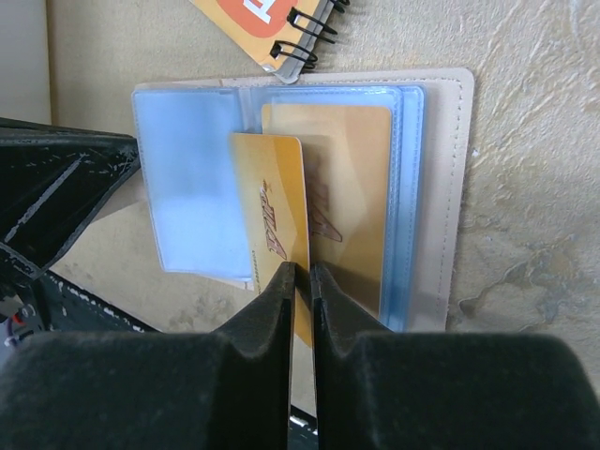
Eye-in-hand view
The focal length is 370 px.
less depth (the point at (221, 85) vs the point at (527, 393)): The point at (527, 393).
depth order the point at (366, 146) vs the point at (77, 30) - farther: The point at (77, 30).
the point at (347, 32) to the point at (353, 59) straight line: 0.9 centimetres.
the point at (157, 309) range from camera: 25.9 centimetres.
